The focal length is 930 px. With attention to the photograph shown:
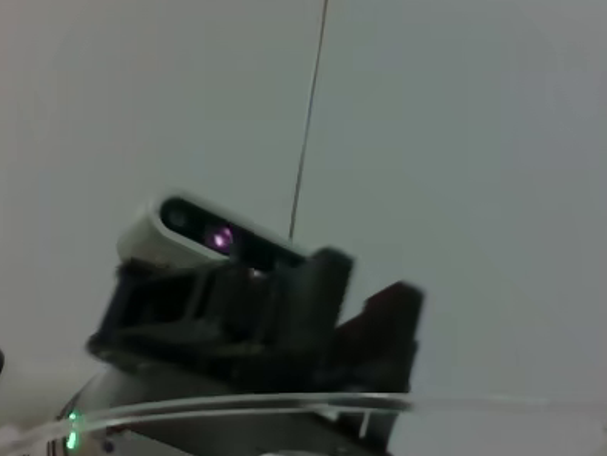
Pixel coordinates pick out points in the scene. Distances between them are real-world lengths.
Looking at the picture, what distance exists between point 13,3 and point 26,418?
0.352 m

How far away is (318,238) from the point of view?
65.7 centimetres

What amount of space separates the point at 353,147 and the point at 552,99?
5.64 inches

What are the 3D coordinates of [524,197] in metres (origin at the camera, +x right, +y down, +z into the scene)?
(0.156, -0.021, 0.658)

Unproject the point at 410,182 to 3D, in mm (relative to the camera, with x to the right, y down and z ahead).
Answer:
(76, -32, 657)

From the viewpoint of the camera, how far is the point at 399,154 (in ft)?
2.153

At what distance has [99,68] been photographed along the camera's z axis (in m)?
0.651

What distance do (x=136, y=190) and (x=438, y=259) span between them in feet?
0.713

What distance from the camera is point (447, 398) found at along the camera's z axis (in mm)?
662

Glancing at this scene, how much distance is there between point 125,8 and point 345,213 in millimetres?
208

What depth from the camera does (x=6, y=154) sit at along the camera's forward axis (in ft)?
2.131

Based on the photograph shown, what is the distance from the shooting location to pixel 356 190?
2.153ft

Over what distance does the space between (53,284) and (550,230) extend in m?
0.351

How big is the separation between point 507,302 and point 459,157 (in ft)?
0.355

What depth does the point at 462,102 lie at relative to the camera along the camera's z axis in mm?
656

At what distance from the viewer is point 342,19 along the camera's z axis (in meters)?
0.653

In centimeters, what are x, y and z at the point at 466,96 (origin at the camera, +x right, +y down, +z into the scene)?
(11.4, -9.2, 65.6)

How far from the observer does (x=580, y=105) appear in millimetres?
657
